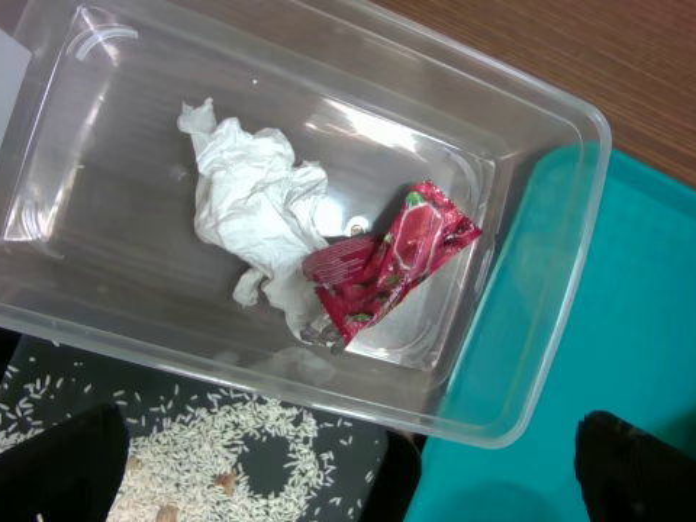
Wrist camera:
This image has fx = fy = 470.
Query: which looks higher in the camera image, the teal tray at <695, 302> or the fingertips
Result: The teal tray at <695, 302>
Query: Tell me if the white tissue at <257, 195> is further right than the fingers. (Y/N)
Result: N
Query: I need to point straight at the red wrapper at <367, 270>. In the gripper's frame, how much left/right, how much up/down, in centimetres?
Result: Right by 0.8 centimetres / down by 5.9 centimetres
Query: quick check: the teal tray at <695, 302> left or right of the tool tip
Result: Right
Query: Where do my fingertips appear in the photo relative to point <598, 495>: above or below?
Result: Above
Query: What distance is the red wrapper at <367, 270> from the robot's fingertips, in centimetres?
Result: Approx. 19.5 centimetres
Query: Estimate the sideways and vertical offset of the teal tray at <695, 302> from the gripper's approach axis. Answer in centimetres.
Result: Right by 28.1 centimetres / down by 12.6 centimetres
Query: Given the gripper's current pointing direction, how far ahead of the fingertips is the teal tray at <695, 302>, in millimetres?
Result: Approx. 261 millimetres
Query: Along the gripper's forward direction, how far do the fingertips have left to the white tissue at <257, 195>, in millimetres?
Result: Approx. 180 millimetres
